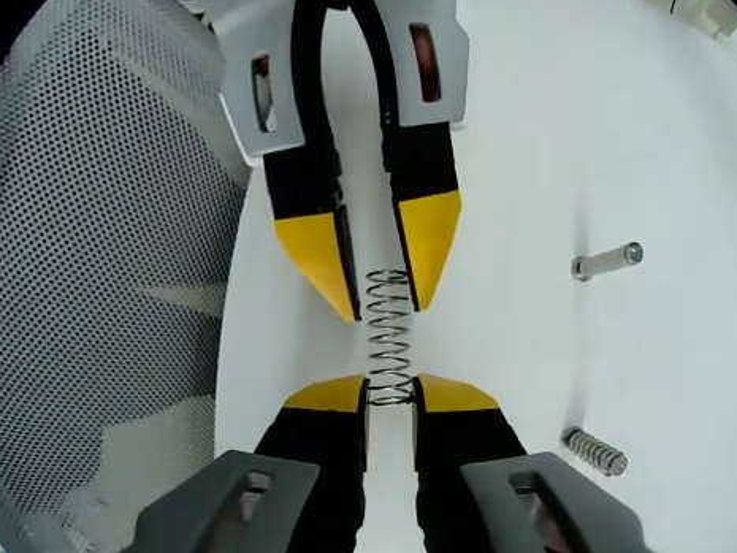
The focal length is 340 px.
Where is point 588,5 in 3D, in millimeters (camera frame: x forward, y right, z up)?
(208, 236, 278)

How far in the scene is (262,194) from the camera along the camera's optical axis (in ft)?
0.677

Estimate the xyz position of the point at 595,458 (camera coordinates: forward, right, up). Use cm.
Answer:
(13.6, 12.3, -10.8)

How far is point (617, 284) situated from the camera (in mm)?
179

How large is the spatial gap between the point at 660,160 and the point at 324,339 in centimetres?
29.1

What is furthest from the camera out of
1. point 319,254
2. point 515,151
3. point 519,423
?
point 515,151

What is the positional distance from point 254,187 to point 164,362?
0.132 metres

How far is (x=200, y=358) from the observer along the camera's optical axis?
21.6 centimetres

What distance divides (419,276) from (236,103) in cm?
8.2

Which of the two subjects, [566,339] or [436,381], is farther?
[566,339]

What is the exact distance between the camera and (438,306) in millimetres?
188

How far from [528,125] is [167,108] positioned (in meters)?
0.238

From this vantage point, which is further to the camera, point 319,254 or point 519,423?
point 519,423

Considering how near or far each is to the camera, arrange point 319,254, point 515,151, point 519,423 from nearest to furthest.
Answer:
point 319,254, point 519,423, point 515,151

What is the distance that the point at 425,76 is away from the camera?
87 mm

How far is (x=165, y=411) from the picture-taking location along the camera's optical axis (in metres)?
0.186

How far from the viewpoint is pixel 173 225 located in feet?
0.606

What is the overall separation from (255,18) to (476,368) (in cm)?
19.4

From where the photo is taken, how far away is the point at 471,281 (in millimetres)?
188

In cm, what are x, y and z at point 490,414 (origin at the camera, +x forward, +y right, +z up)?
(8.1, 3.2, -3.8)

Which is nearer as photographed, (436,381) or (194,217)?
(436,381)

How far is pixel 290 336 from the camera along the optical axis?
0.634 feet

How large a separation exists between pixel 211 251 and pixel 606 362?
27.5 centimetres
